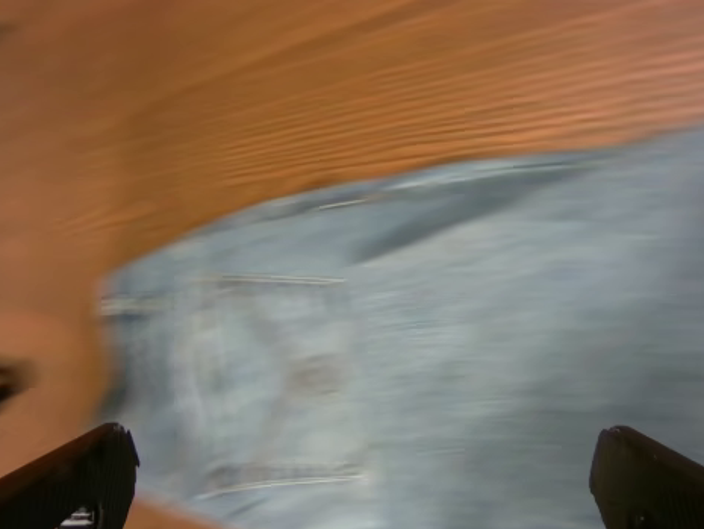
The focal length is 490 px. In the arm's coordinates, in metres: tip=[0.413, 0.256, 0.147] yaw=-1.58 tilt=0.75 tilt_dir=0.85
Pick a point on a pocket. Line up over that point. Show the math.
Pocket: pixel (268, 328)
Spot straight below the gripper: (562, 357)
Gap right in the picture ≈ -0.188 m
Gap up in the picture ≈ 0.003 m
Picture right, in the arm's axes = (cos(yaw), sin(yaw)) = (cos(-1.58), sin(-1.58)) = (-0.009, -1.000)
Picture up, in the arm's axes = (-sin(yaw), cos(yaw)) = (1.000, -0.009)
Move = gap right × picture right + gap up × picture up = -0.188 × (-0.009, -1.000) + 0.003 × (1.000, -0.009) = (0.005, 0.188) m
New position = tip + move = (0.413, 0.256) + (0.005, 0.188) = (0.418, 0.444) m
Length of the move = √(0.005² + 0.188²) = 0.188 m
Lined up before moving (within 0.02 m)? 0.188 ≥ 0.02, so no
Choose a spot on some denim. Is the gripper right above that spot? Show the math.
Denim: pixel (389, 340)
Spot straight below the gripper: (562, 357)
Gap right in the picture ≈ -0.094 m
Gap up in the picture ≈ 0.001 m
Picture right, in the arm's axes = (cos(yaw), sin(yaw)) = (cos(-1.58), sin(-1.58)) = (-0.009, -1.000)
Picture up, in the arm's axes = (-sin(yaw), cos(yaw)) = (1.000, -0.009)
Move = gap right × picture right + gap up × picture up = -0.094 × (-0.009, -1.000) + 0.001 × (1.000, -0.009) = (0.002, 0.094) m
New position = tip + move = (0.413, 0.256) + (0.002, 0.094) = (0.415, 0.350) m
Length of the move = √(0.002² + 0.094²) = 0.094 m
Lined up (within 0.02 m)? 0.094 ≥ 0.02, so no
